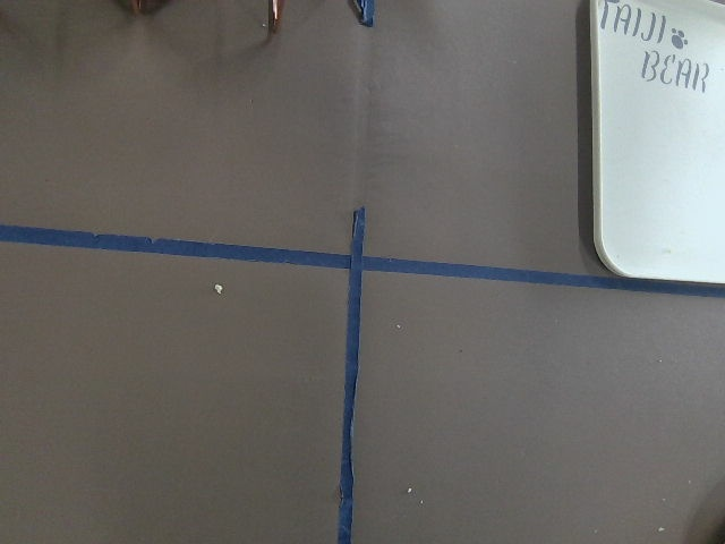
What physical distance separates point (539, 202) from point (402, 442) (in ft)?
0.708

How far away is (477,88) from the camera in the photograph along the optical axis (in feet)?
1.351

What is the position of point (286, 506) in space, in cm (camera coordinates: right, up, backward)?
(-5.0, -15.0, -34.2)

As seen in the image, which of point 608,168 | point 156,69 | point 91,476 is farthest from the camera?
point 608,168

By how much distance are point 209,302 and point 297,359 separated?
0.226 feet

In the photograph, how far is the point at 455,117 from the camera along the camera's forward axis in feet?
1.325

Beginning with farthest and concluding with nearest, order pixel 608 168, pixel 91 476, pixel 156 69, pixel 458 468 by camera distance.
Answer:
1. pixel 608 168
2. pixel 458 468
3. pixel 156 69
4. pixel 91 476

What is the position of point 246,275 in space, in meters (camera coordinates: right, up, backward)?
(-0.076, -0.001, -0.345)

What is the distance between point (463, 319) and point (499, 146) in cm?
13.9

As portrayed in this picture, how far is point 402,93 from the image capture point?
1.283ft

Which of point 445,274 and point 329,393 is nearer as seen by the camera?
point 329,393

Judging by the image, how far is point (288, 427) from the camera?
0.346 m

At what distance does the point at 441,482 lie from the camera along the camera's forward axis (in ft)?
1.240

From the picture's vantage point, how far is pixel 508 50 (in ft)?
1.390

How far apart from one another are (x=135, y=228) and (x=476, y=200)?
0.242 meters

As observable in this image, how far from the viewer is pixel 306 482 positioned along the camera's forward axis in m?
0.347

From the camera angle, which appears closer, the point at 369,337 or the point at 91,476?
the point at 91,476

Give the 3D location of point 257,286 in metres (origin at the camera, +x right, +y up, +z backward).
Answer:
(-0.069, -0.007, -0.347)

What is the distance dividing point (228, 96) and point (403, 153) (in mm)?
129

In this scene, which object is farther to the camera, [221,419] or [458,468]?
[458,468]

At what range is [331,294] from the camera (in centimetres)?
36.2

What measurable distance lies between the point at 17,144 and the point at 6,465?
18.5 centimetres

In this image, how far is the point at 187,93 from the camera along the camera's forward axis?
342mm
